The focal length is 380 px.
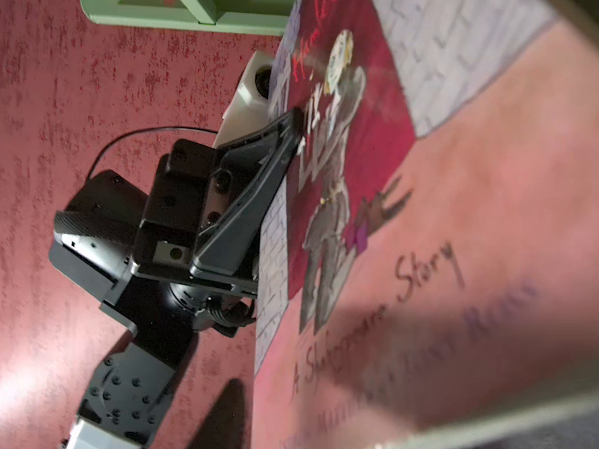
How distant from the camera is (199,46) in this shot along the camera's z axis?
2.021 ft

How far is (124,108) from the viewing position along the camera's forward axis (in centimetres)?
63.0

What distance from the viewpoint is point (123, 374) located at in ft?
0.892

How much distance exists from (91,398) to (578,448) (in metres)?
0.339

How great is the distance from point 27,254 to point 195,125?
346mm

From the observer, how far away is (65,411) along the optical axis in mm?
692

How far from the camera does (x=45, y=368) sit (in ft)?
2.244

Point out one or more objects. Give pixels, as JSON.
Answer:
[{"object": "red-and-white illustrated book", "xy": [511, 216]}]

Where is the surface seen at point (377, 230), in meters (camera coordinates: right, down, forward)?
(0.017, 0.001, 0.080)

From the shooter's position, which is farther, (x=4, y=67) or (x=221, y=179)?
(x=4, y=67)

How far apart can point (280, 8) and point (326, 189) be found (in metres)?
0.187

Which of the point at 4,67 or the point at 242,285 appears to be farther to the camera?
the point at 4,67

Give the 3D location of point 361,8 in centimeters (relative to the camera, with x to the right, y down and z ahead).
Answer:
(1.8, -5.9, 10.5)

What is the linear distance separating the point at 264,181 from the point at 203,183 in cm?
6.5

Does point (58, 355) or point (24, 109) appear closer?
point (24, 109)

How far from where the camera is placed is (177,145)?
20.5cm

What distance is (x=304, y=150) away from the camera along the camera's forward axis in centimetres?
14.2

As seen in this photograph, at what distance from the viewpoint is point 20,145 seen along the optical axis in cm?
64.0
